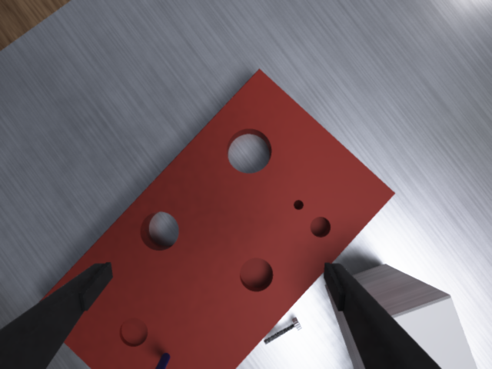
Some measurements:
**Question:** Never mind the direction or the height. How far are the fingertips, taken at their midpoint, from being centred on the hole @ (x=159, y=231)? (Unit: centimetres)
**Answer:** 3.9 cm

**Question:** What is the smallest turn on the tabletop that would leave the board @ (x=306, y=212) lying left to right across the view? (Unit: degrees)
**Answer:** 47 degrees

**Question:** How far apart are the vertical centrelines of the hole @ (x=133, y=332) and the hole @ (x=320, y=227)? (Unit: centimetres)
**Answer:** 12.0 cm

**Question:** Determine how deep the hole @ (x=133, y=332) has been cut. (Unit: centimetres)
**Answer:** 0.3 cm

